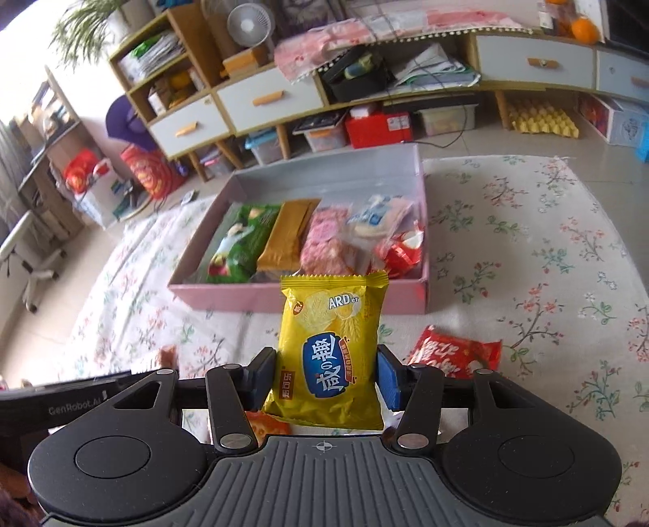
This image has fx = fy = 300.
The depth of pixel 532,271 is 0.220 meters.
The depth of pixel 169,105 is 0.995 meters.
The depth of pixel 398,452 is 0.055 meters.
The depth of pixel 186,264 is 0.308 meters.
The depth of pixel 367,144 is 1.014 meters.
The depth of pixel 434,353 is 0.183 meters.
